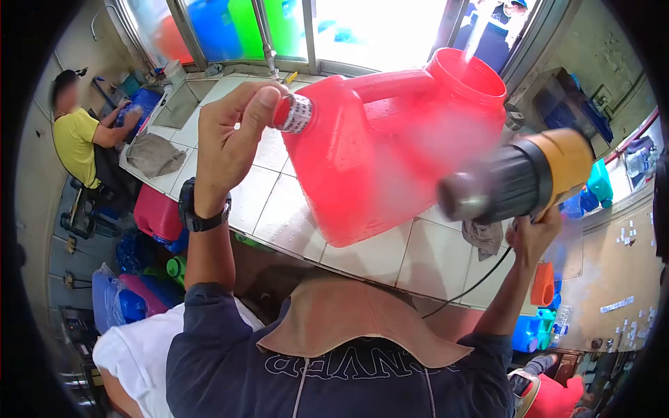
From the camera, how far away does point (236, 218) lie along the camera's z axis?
562 mm

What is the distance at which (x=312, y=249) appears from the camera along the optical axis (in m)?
0.53

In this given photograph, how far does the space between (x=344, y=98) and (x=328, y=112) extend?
0.02m

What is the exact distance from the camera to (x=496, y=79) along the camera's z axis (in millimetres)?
206

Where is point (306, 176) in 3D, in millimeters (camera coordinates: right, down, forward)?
(-39, -32, 212)

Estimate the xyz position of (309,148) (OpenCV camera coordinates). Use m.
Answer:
(-0.034, -0.058, 0.201)

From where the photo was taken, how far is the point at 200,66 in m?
0.76

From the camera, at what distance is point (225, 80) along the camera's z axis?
77.1 cm

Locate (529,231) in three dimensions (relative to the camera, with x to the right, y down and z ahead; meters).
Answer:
(0.229, 0.030, 0.190)

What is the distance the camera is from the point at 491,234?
1.741ft

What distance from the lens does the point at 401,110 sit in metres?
0.20

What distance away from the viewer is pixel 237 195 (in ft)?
1.88

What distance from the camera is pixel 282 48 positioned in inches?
28.06
